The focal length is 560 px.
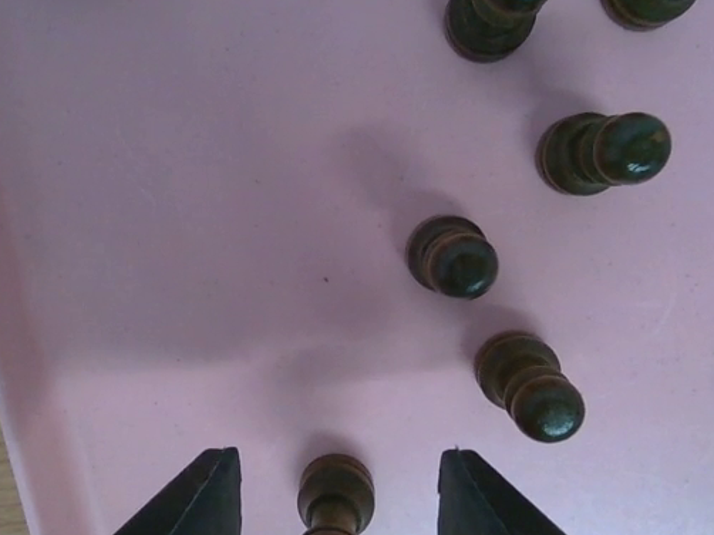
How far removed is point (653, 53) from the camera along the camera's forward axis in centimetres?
10.8

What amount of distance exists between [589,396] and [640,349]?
14mm

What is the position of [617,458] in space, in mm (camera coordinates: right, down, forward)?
(56, 41, 118)

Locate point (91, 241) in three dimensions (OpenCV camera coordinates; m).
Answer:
(-0.056, -0.006, 0.115)

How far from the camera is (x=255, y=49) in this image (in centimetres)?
10.9

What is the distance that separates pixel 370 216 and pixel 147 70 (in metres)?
0.053

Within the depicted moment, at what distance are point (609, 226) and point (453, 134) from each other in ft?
0.119

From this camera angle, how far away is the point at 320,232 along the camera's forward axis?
114 millimetres

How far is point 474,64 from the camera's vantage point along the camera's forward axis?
109 millimetres

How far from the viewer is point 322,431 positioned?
0.119 m

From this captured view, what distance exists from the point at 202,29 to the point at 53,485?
3.95 inches

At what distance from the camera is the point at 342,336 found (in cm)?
11.6

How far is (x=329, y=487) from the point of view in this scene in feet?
0.368

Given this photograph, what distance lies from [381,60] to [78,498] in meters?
0.114

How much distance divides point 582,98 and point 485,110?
1.9cm

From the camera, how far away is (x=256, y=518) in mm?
122

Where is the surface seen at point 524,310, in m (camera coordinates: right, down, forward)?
(0.034, 0.009, 0.115)

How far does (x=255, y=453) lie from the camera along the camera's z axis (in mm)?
120
